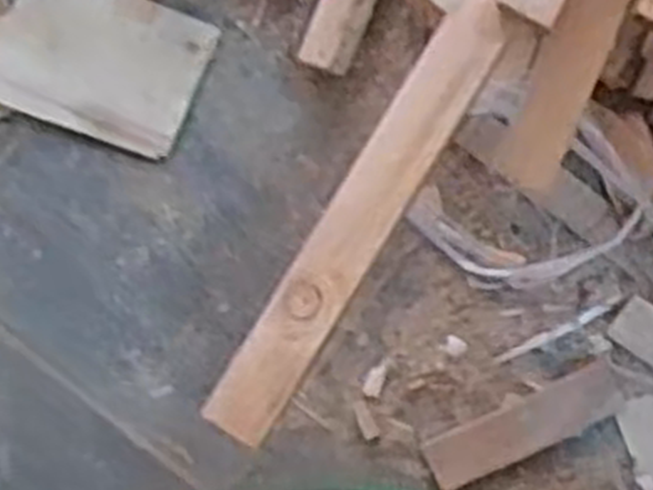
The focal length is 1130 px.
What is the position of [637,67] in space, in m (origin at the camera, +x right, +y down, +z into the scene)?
(0.216, -0.123, 0.775)

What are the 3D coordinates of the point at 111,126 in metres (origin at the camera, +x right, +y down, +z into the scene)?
(-0.163, -0.090, 0.869)

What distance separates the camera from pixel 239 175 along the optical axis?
2.805 feet

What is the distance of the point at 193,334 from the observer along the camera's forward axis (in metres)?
0.863

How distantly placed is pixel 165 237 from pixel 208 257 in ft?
0.120

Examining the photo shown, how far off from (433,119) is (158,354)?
13.25 inches

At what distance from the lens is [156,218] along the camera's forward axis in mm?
864

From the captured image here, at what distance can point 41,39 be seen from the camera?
874 mm

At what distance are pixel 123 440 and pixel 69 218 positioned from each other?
0.173 meters

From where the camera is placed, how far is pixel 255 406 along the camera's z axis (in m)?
0.631

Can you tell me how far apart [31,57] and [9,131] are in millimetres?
59

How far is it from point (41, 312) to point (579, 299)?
1.325 ft

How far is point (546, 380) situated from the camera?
80.6cm

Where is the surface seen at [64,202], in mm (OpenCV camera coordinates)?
(-199, -33, 875)

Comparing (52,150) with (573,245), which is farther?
(52,150)

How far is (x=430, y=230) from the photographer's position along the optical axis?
0.823 metres

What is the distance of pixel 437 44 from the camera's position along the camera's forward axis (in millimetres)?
619

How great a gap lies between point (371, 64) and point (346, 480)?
307 mm

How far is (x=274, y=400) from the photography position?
63.5 centimetres
